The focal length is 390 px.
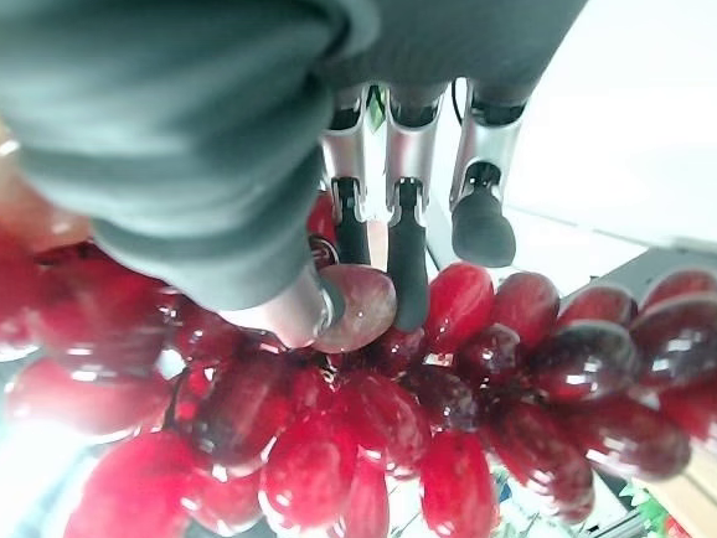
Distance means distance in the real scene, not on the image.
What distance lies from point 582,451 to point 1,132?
15.9 centimetres

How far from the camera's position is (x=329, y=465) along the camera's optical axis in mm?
96

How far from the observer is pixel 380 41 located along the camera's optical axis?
0.211ft

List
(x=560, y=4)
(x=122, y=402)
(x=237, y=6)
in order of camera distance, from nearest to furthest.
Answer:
(x=237, y=6) → (x=560, y=4) → (x=122, y=402)

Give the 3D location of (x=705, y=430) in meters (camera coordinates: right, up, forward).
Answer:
(0.088, -0.041, 0.098)

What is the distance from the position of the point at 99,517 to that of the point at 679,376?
145 millimetres

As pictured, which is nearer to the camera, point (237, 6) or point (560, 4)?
point (237, 6)

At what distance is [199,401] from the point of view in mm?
103

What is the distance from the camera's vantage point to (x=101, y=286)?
0.315 ft

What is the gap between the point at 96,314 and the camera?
9.3 cm

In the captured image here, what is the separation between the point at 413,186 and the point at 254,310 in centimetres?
9.0

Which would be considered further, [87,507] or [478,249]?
[478,249]

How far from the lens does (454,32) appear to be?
0.068 meters

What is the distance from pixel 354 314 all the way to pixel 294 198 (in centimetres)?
4.5

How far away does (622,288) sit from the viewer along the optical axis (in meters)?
0.129

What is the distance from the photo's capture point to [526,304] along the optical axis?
12.6 cm

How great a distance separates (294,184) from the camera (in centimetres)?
6.4

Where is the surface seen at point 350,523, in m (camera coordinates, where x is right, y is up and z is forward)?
(-0.002, -0.071, 0.105)

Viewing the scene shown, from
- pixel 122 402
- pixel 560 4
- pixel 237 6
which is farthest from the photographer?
pixel 122 402

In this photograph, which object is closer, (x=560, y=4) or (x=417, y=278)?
(x=560, y=4)

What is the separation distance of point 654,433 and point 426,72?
106mm

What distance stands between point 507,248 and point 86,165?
0.105m

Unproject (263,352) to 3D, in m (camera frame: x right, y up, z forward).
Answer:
(-0.027, -0.024, 0.110)
